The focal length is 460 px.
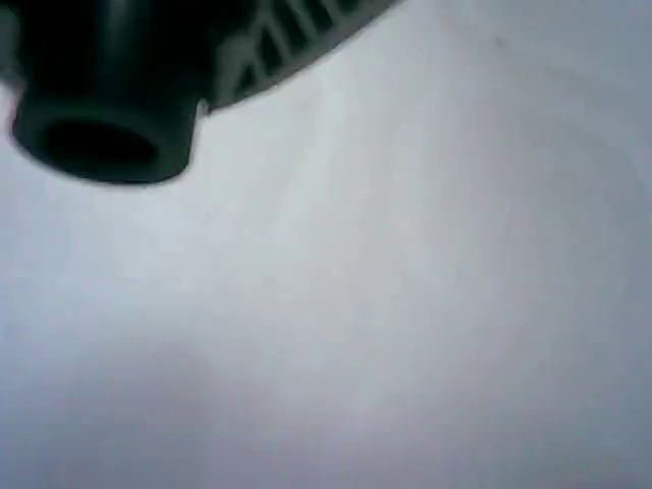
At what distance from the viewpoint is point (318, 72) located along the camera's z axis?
154 millimetres

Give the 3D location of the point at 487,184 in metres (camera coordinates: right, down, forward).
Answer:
(0.061, -0.019, 0.170)

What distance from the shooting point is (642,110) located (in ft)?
0.502

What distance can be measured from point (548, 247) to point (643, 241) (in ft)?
0.114

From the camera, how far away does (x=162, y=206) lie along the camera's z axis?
184 mm

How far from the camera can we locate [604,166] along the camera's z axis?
0.164 meters

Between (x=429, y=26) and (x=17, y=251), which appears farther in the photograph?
(x=17, y=251)

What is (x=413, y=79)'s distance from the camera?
15.3 centimetres

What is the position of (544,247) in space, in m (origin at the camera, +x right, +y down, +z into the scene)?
(0.088, 0.004, 0.182)

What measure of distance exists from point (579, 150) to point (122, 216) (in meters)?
0.173

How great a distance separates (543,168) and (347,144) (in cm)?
7.0

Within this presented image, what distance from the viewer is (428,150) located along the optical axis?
16.5 centimetres

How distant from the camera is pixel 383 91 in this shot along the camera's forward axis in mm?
156

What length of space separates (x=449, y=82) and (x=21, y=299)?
0.206 m

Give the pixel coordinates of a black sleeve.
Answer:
[102, 112]

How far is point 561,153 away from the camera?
0.533ft
